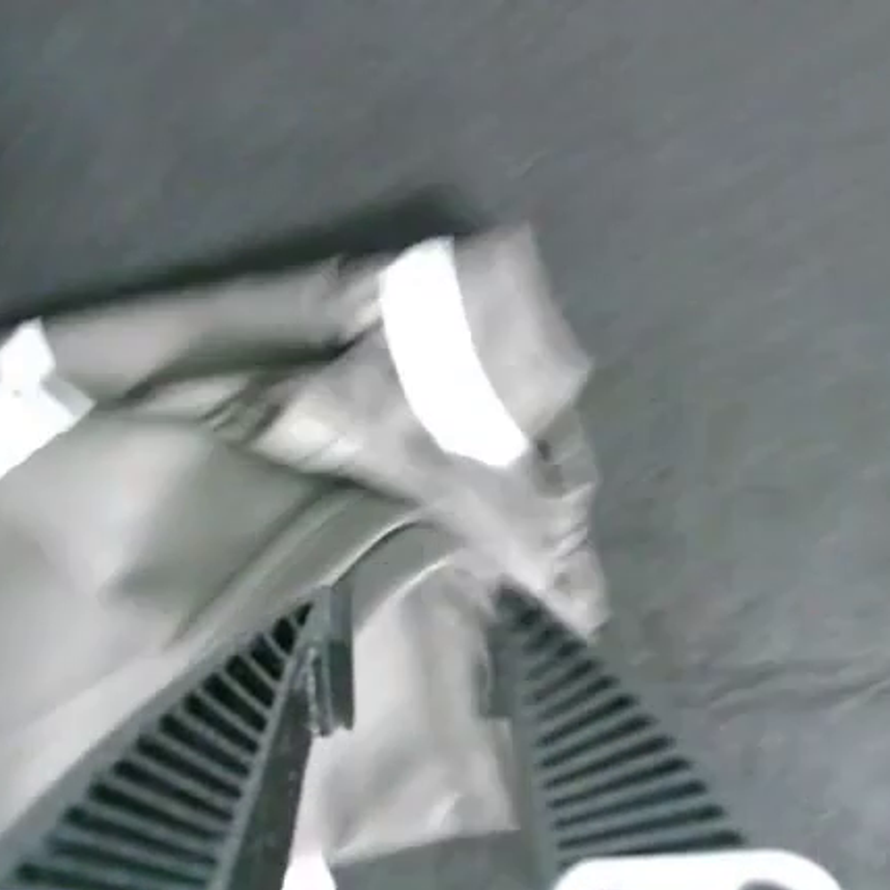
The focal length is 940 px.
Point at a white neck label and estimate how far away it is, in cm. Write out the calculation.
Position in the image: (451, 353)
Edge pixels: (399, 380), (476, 350)
Size in the image = √((476 − 399)² + (380 − 350)²) = 83 px
Real size ≈ 1.9 cm
Distance from the camera = focal length × real size / size in the image = 940 × 1.9 / 83 = 21.5 cm
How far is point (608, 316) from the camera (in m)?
0.223
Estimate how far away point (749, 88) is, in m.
0.219
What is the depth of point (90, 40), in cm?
22.1
